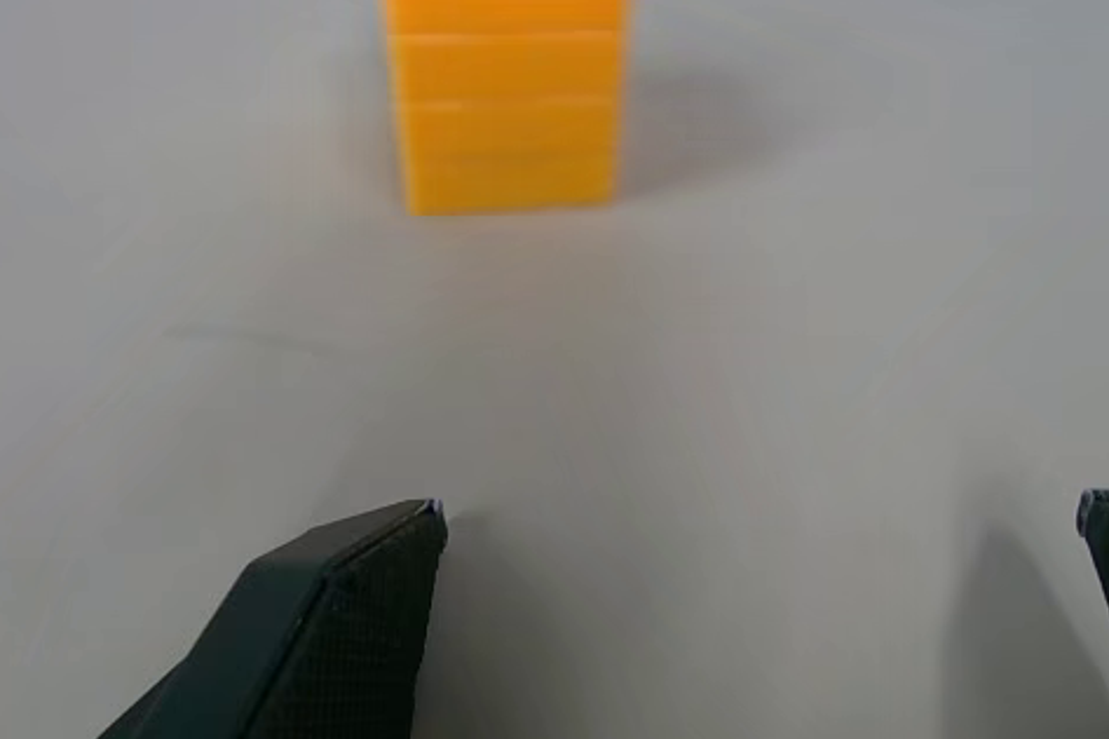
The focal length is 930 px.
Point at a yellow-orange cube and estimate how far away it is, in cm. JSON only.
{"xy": [512, 64], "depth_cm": 12.1}
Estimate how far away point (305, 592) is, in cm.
7.0
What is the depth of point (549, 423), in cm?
11.6
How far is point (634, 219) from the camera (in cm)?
14.3
